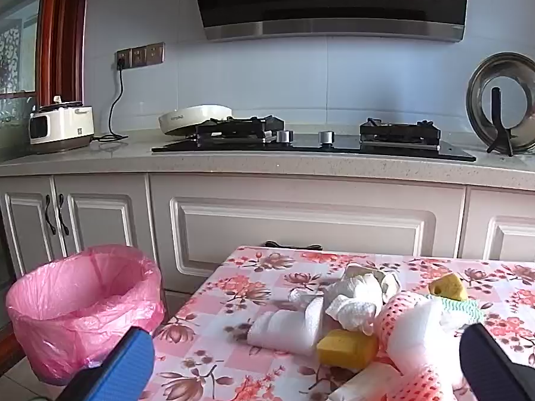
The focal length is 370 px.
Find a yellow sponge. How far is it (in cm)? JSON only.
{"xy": [346, 349], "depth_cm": 41.0}
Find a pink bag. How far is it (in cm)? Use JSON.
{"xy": [61, 303], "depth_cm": 52.4}
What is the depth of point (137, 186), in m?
0.857
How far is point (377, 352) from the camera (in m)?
0.409
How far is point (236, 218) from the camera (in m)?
0.834
